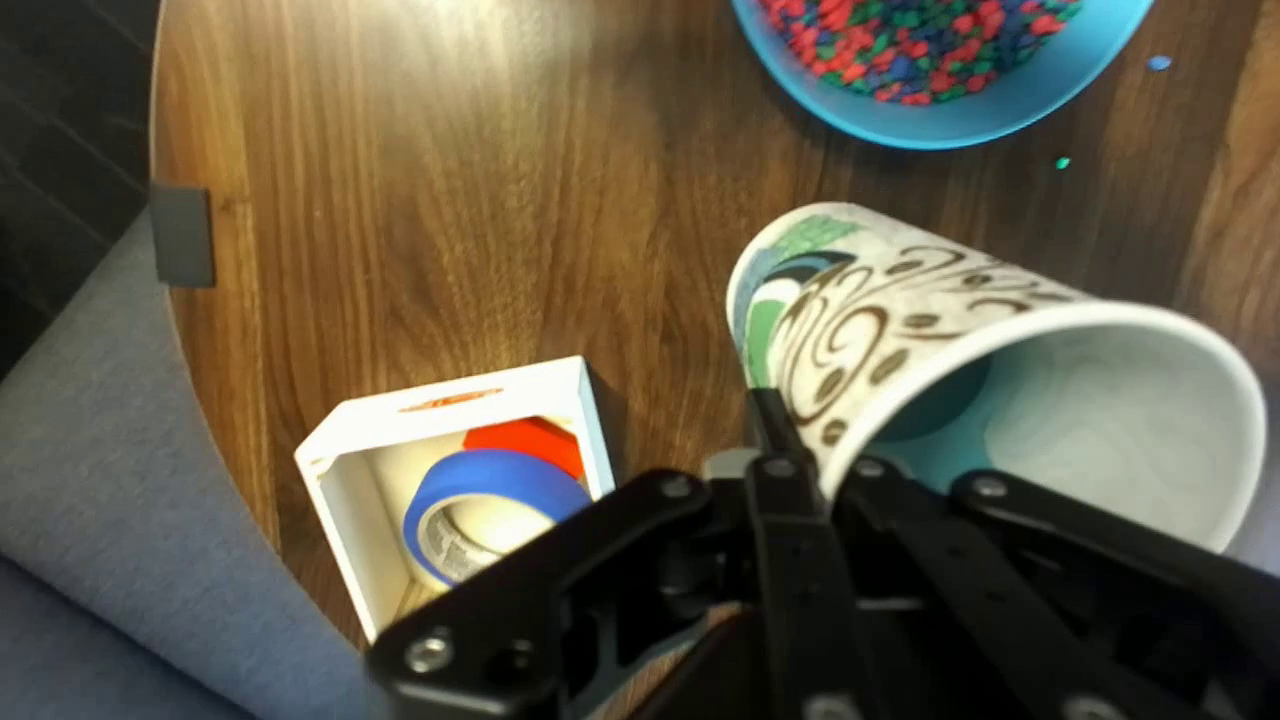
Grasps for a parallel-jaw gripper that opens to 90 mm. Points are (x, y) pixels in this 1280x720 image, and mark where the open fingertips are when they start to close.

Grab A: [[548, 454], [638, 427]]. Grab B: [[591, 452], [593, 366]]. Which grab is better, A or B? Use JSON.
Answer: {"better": "A", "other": "off_balance"}

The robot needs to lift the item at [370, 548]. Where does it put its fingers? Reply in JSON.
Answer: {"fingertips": [[397, 380], [421, 451]]}

